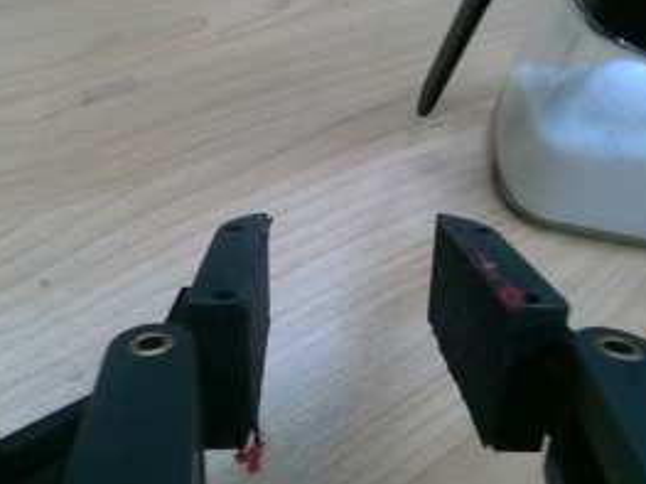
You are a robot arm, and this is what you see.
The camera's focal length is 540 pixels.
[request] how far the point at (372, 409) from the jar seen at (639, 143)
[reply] That's roughly 10.9 cm.
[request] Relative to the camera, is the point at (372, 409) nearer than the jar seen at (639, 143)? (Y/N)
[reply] Y
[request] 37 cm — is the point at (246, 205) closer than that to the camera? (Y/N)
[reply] Y
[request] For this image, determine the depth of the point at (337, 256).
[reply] About 16.5 cm.
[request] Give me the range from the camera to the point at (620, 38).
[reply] It's about 13.7 cm away.
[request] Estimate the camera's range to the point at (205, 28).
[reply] The depth is 24.3 cm.
